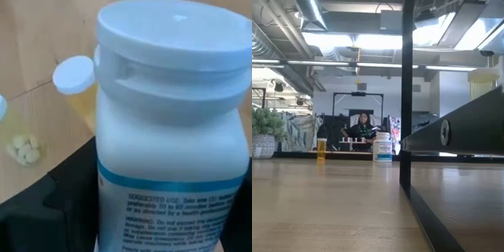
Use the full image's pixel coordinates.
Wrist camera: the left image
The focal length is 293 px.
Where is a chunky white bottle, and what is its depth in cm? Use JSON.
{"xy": [171, 115], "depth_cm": 6.4}
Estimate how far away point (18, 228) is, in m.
0.038
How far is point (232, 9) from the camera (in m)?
0.330
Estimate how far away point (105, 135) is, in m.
0.069
